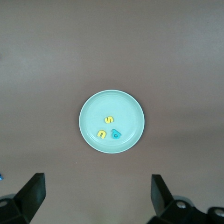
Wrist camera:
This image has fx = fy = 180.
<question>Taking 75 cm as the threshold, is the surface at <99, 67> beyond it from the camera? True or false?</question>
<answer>False.</answer>
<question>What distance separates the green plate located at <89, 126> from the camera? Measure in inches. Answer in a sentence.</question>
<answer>The camera is separated from the green plate located at <89, 126> by 22.3 in.</answer>
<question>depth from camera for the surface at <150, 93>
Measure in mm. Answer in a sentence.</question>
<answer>The depth of the surface at <150, 93> is 553 mm.</answer>
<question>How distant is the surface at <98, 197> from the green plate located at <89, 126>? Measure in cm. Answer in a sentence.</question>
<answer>Measured point to point, the green plate located at <89, 126> and the surface at <98, 197> are 25.6 cm apart.</answer>
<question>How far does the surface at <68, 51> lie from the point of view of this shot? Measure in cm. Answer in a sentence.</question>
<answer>Measured from the camera, the surface at <68, 51> is 53.8 cm away.</answer>
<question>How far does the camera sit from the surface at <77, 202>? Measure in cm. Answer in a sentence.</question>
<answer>The surface at <77, 202> sits 62.7 cm from the camera.</answer>
